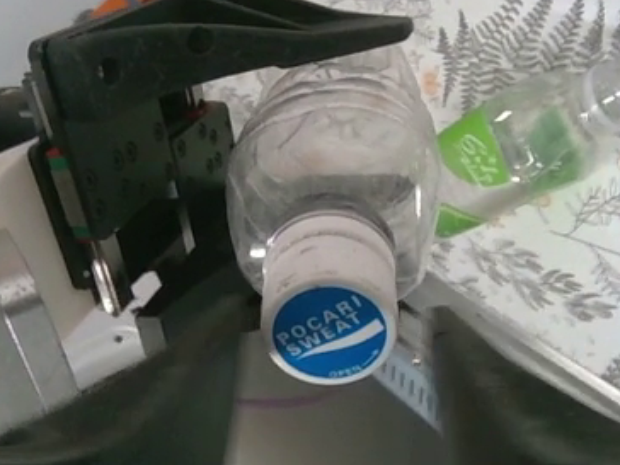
Query: Working up from the photo's lower edge, would the plain bottle located at column 332, row 166 be met sooner than the white cap located at column 329, row 264?
(A) no
(B) yes
Result: A
Query: Someone mistakenly called the smaller of these two the bigger one. Which did they call bigger, the white cap located at column 329, row 264 or the plain bottle located at column 332, row 166?
(A) the white cap
(B) the plain bottle
Result: A
Query: If only a small saucer is free to put one down on, which would fit on it less easily, the plain bottle located at column 332, row 166 or the white cap located at column 329, row 264?
(A) the plain bottle
(B) the white cap
Result: A
